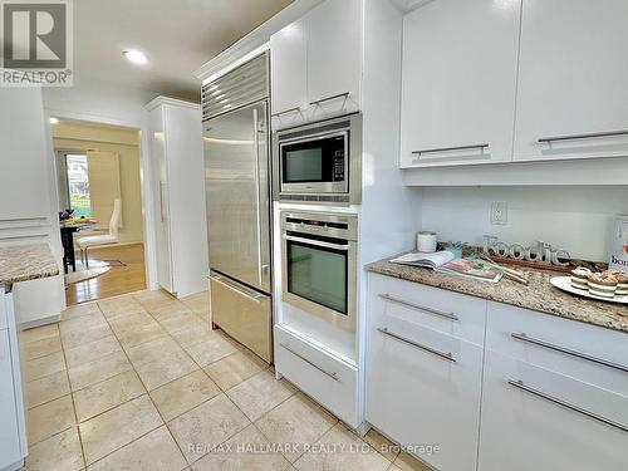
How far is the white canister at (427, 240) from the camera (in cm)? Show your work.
Opposite edges: (426, 231), (426, 252)
Physical size ~ 12.9 cm
Size in pixels = 252 - 231 = 21 px
Focal length ~ 300 px
Distance from the camera = focal length * physical size / size in pixels = 300 * 12.9 / 21 = 184.3 cm
